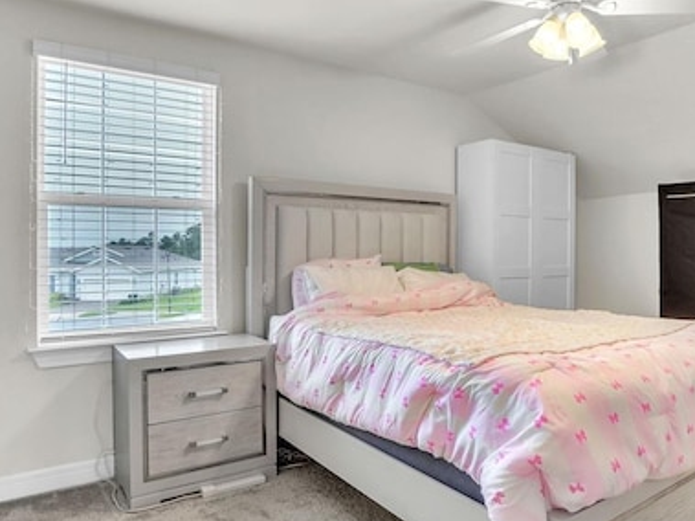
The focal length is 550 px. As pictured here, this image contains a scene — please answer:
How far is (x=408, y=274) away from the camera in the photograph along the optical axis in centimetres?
349

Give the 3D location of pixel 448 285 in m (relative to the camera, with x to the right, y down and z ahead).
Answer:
(0.63, 0.15, 3.37)

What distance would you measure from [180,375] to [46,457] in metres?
0.84

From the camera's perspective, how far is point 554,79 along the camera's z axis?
3804 millimetres

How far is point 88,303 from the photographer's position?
2989 millimetres

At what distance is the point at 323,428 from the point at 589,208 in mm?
3488

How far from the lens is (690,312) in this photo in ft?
13.3

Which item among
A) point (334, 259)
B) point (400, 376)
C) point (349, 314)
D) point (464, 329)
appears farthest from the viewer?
point (334, 259)

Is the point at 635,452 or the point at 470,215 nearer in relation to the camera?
the point at 635,452

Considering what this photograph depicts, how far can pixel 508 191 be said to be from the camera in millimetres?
4112

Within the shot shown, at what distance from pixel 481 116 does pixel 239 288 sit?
249 centimetres

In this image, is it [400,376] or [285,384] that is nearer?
[400,376]

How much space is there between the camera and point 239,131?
3379 millimetres

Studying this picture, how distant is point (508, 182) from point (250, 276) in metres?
2.09

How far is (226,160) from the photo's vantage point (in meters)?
3.33

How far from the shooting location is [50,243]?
2896mm

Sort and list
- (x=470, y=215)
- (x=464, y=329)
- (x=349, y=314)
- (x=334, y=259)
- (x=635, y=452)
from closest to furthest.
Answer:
(x=635, y=452) → (x=464, y=329) → (x=349, y=314) → (x=334, y=259) → (x=470, y=215)

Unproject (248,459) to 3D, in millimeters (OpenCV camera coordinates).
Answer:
(-481, 988, 2808)

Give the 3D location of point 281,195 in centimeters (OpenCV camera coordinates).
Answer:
(-39, -39, 339)

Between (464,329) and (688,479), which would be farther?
(464,329)

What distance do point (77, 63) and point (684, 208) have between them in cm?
416

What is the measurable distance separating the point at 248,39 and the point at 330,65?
623mm

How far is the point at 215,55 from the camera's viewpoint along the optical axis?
10.8ft
